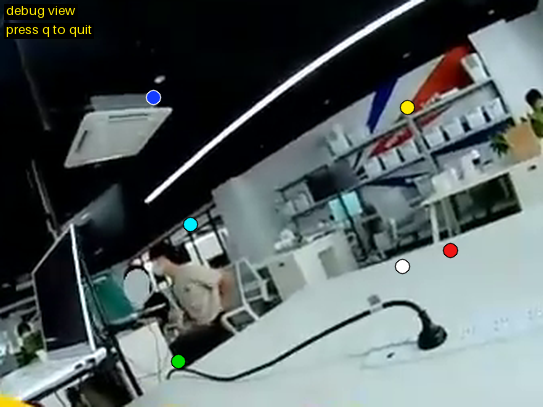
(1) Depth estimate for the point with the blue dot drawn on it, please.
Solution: around 3.42 meters
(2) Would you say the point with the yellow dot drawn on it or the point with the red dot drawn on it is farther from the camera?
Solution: the point with the yellow dot drawn on it
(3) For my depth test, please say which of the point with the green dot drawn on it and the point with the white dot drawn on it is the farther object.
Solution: the point with the green dot drawn on it
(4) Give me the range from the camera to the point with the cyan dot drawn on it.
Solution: around 6.14 meters
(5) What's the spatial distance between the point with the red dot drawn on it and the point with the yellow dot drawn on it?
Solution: around 4.68 meters
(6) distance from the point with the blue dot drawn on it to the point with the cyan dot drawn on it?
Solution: around 3.15 meters
